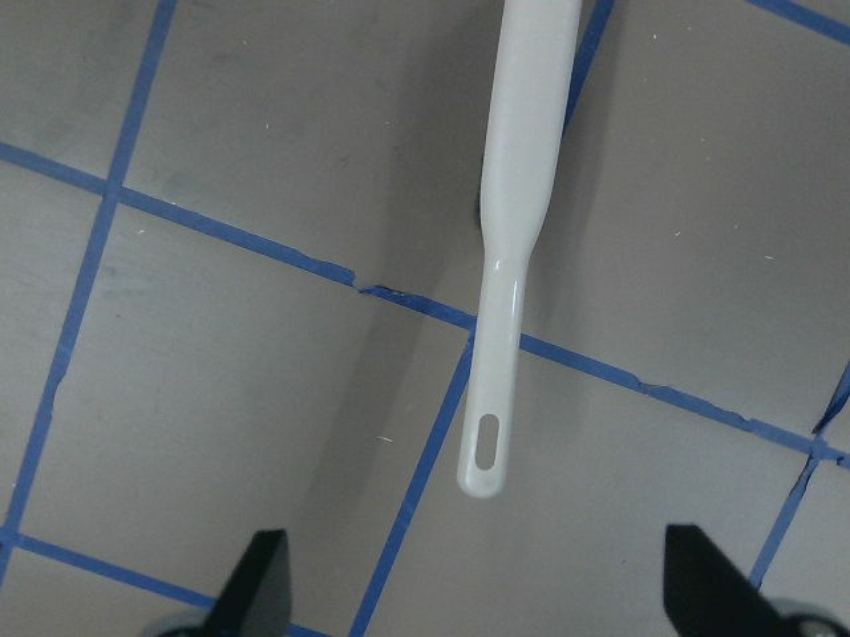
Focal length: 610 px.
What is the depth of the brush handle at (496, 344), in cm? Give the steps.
Real size ≈ 12.1 cm
Opposite edges: (478, 497), (506, 261)
Apparent size = sqrt((506 - 478)^2 + (497 - 261)^2) = 238 px
Depth = focal length * real size / apparent size = 610 * 12.1 / 238 = 31.0 cm
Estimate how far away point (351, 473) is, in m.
0.399
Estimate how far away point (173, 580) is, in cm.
40.9
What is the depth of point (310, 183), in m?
0.370
